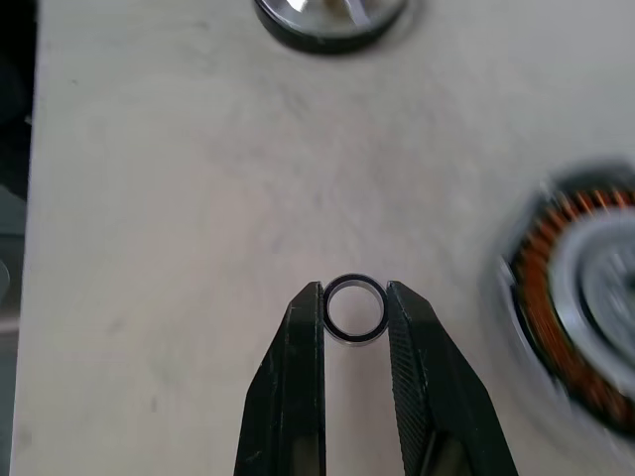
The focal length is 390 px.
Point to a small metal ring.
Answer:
(355, 308)

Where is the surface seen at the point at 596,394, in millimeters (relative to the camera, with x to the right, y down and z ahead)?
(82, 45, 112)

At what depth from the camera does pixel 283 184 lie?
0.160 meters

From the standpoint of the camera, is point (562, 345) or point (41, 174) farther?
point (41, 174)

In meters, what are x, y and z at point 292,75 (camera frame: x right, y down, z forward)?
(-0.010, -0.077, 0.186)

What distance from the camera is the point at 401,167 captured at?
16.2 cm

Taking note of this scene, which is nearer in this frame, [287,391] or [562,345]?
[287,391]

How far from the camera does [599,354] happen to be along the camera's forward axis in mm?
115

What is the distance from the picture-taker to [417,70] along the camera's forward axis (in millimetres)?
184

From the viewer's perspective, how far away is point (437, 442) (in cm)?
6.1

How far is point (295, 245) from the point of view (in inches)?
5.83

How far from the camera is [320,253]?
14.6cm

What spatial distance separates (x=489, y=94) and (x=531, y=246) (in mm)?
80

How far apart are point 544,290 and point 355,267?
6.2 centimetres

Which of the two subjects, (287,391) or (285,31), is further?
(285,31)

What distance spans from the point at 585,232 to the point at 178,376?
0.146m

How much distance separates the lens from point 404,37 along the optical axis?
19.3cm

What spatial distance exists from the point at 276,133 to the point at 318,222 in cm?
4.8
